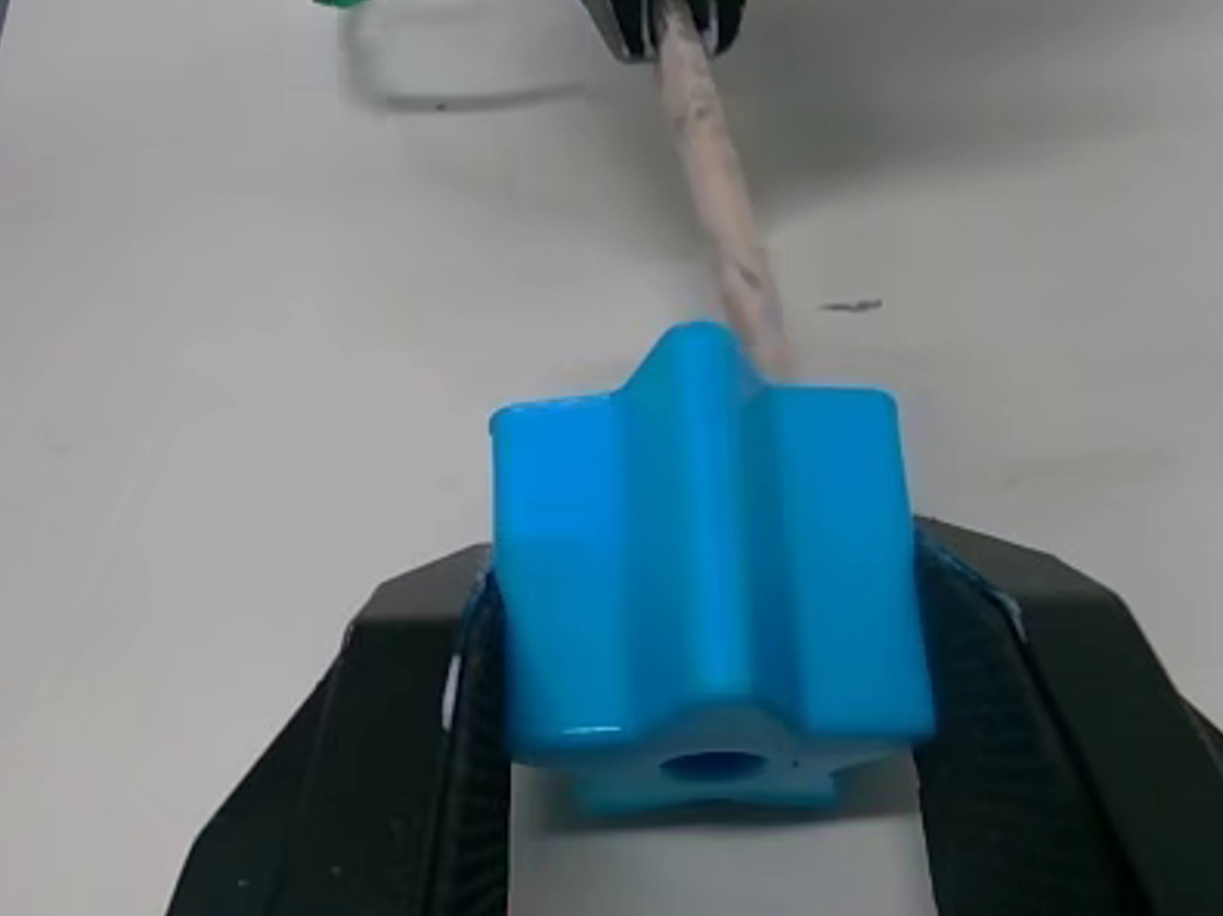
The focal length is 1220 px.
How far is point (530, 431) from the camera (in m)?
0.092
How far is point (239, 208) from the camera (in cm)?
12.9
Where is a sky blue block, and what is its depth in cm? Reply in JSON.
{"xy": [704, 533], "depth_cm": 7.9}
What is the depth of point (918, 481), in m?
0.104
